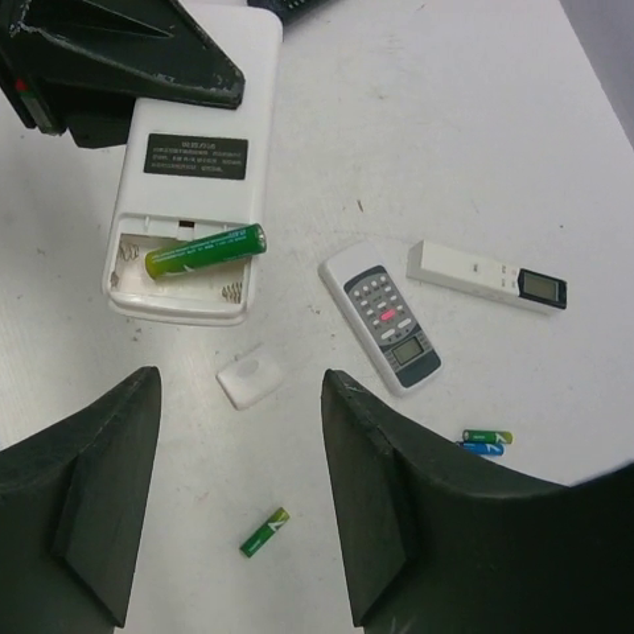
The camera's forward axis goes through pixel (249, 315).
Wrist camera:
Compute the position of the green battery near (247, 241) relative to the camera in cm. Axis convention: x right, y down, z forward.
-0.1, -2.5, 17.4
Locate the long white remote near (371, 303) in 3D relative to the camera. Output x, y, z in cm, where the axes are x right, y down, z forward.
10.3, -1.0, 44.0
